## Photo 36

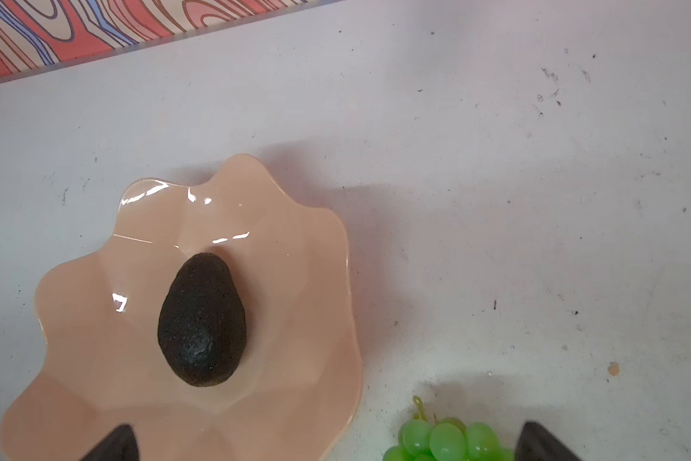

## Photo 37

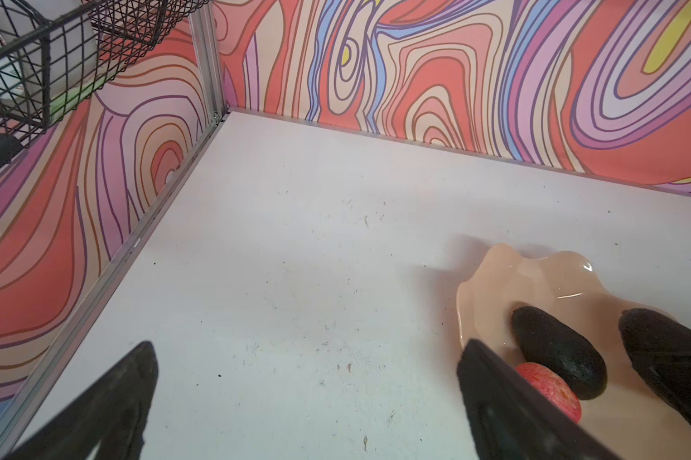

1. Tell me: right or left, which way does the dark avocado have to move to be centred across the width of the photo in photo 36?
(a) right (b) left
(a)
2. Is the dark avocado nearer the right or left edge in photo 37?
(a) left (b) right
(b)
